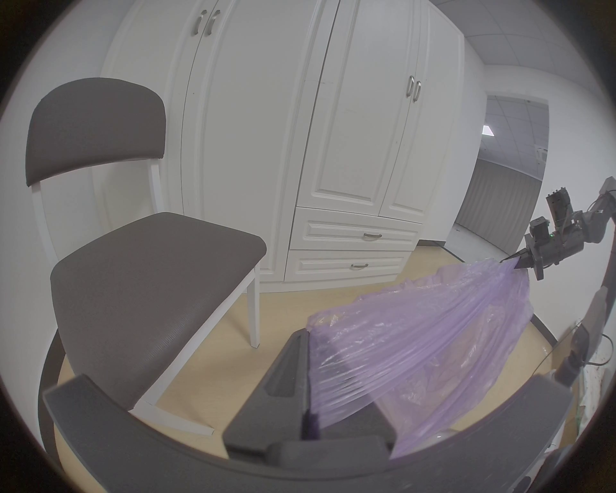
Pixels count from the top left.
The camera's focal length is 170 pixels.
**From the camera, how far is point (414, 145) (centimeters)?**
Its depth is about 59.9 centimeters.

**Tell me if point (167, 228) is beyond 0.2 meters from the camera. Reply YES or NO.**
YES

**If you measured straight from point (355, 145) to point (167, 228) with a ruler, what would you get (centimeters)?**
They're about 64.5 centimeters apart.

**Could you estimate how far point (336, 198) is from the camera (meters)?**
Somewhere near 0.636 meters.

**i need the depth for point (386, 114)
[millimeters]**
It's 502 millimeters away.

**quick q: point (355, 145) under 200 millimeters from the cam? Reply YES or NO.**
NO

